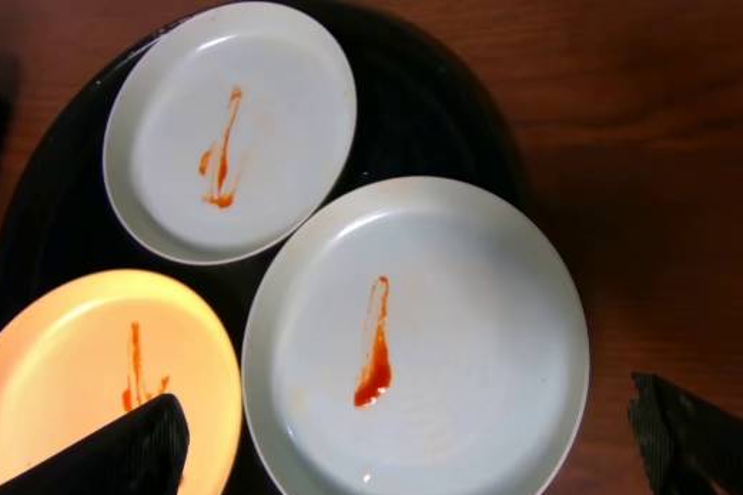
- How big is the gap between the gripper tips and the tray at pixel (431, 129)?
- 22.7 centimeters
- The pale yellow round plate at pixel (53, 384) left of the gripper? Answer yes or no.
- yes
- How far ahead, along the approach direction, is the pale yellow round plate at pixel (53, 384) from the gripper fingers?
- 16.4 centimeters
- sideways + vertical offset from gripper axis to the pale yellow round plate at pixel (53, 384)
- 22.5 centimeters left, 13.0 centimeters down
